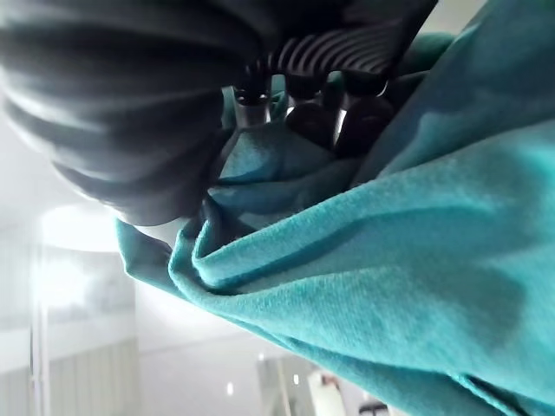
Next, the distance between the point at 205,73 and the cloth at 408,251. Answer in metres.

~0.064 metres

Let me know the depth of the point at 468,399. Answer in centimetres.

Its depth is about 6.2 centimetres.

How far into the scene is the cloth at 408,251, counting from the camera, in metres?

Roughly 0.067 metres from the viewpoint.

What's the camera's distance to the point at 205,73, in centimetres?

Maybe 5.4 centimetres.

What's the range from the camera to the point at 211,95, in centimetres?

Around 6.9 centimetres.

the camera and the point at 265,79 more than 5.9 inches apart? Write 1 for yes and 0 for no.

0

